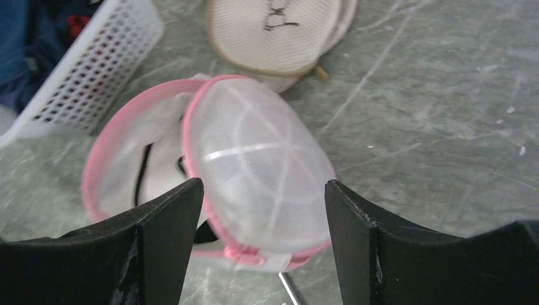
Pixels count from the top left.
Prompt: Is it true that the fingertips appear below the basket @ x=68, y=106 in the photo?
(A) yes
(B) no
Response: A

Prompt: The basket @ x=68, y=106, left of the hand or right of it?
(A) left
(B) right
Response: A

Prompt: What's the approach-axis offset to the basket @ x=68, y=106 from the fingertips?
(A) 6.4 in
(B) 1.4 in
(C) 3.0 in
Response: A

